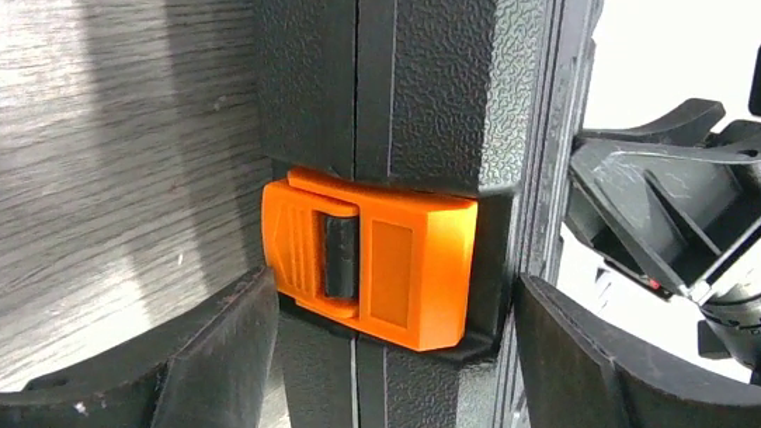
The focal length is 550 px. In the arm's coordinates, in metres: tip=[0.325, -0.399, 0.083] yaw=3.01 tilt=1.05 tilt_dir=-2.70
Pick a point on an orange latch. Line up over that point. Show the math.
Orange latch: at (371, 258)
Going straight down, the gripper lands at: (394, 280)
Offset right in the picture ≈ -0.016 m
Offset up in the picture ≈ 0.015 m
Picture right, in the arm's axes = (cos(yaw), sin(yaw)) = (cos(3.01), sin(3.01)) = (-0.991, 0.131)
Picture up, in the arm's axes = (-sin(yaw), cos(yaw)) = (-0.131, -0.991)
Move = offset right × picture right + offset up × picture up = -0.016 × (-0.991, 0.131) + 0.015 × (-0.131, -0.991) = (0.014, -0.017) m
New position = tip + move = (0.325, -0.399) + (0.014, -0.017) = (0.339, -0.416) m
Distance to move = √(0.014² + (-0.017)²) = 0.022 m
Lined up already (within 0.02 m)? 0.022 ≥ 0.02, so no
